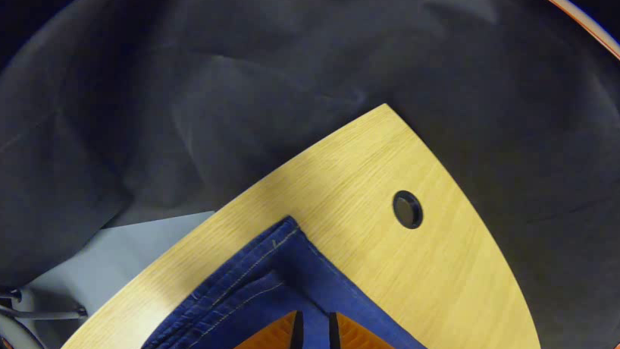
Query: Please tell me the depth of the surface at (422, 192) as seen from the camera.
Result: 361 millimeters
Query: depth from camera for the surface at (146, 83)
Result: 394 millimeters
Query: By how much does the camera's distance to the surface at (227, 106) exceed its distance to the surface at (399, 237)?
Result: 201 millimeters
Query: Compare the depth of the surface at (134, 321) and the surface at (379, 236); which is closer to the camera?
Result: The surface at (134, 321)
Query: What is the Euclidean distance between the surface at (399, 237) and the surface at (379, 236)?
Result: 35 millimeters
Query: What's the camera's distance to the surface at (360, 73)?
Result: 395 millimeters
